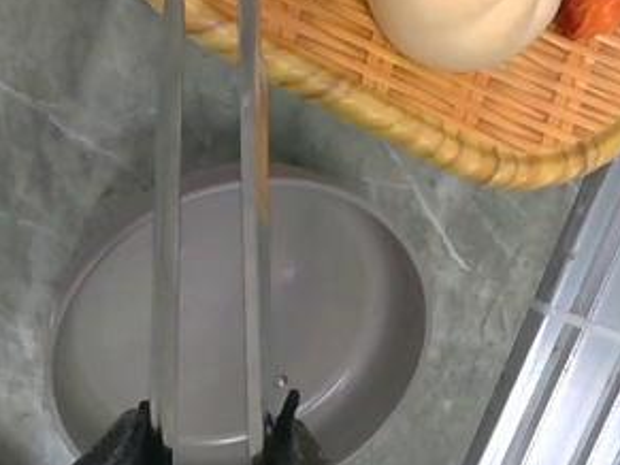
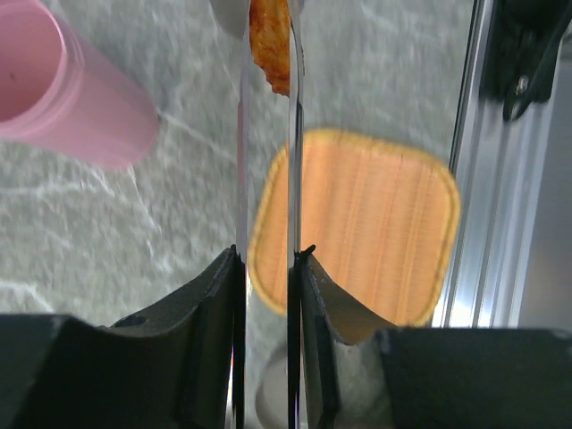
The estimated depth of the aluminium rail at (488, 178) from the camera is 37.3 cm.
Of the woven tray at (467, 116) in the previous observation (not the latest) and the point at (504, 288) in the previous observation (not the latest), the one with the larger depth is the point at (504, 288) in the previous observation (not the latest).
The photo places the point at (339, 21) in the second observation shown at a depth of 39.0 cm.
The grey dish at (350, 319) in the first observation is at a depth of 27.1 cm.
